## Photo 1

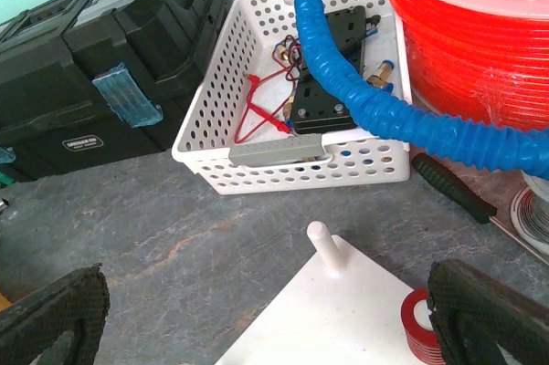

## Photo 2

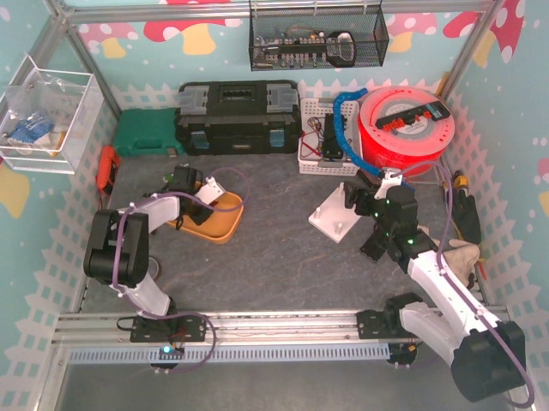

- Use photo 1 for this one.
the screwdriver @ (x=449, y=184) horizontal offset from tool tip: right by 14.7 cm
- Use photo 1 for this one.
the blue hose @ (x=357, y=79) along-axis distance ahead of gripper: 18.5 cm
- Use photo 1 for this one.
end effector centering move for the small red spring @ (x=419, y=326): right by 8.3 cm, then down by 8.6 cm
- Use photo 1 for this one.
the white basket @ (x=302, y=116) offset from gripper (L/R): right by 4.3 cm
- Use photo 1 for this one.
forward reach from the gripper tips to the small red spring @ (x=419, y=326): 5.4 cm
